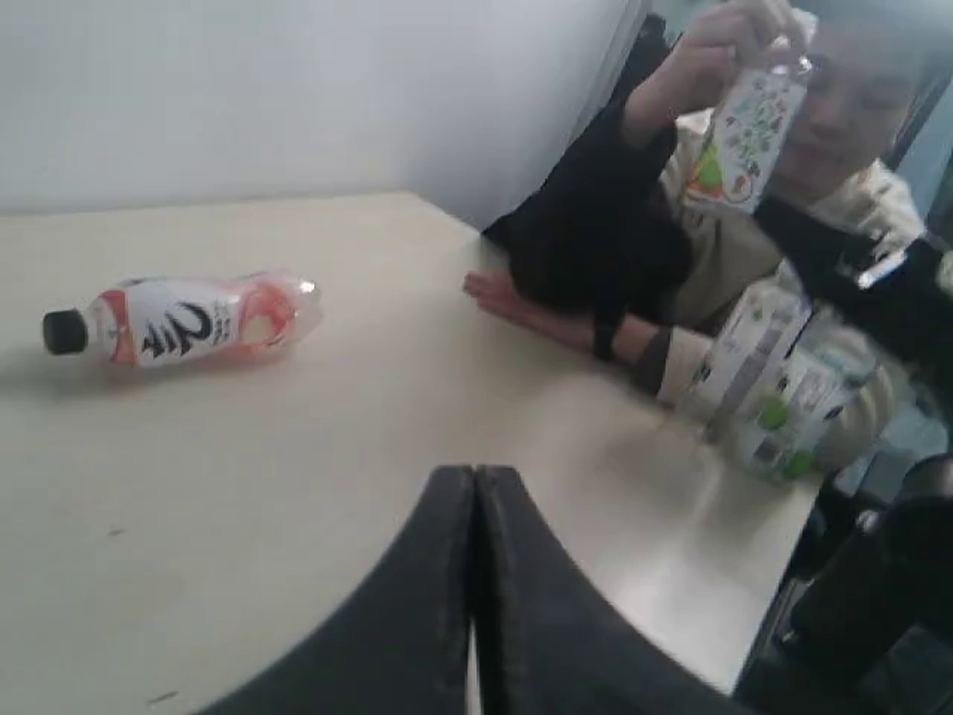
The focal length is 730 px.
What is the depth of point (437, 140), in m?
1.158
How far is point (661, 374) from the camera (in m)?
0.783
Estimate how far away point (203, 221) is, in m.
0.800
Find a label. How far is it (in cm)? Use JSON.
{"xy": [749, 127], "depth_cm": 50.1}
